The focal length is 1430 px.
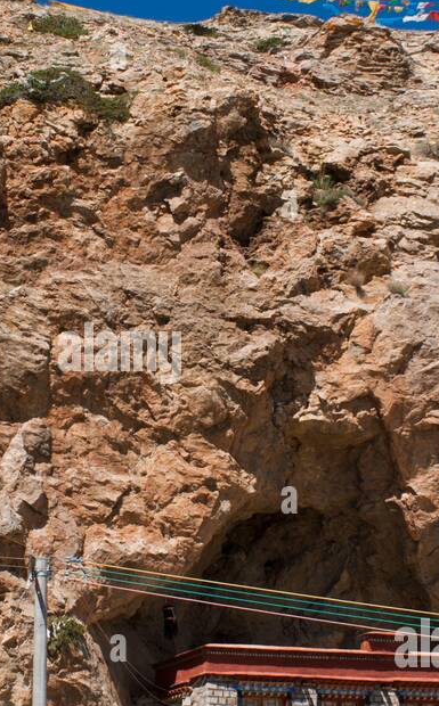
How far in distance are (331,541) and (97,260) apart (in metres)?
7.89

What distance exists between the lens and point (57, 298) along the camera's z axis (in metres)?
28.8

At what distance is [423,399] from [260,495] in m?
3.88

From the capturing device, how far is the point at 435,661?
28.7 metres

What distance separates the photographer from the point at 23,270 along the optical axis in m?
29.0

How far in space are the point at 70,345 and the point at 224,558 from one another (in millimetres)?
5823

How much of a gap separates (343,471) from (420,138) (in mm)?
8950

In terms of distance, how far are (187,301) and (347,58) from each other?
41.5 feet

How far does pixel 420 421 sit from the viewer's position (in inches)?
1163

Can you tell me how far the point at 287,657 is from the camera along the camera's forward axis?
27506 millimetres

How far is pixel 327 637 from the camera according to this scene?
30641 mm

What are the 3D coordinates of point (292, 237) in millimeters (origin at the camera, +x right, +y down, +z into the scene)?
(1582, -2521, 31524)

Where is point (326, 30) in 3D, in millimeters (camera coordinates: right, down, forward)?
(2942, -8935, 40231)

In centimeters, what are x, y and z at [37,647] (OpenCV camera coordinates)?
(-186, 301, 1440)

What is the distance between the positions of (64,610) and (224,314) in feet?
23.5

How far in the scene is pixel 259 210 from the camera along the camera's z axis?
31937 mm

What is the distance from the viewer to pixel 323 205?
3218cm

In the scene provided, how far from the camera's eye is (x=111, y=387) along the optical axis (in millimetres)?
28335
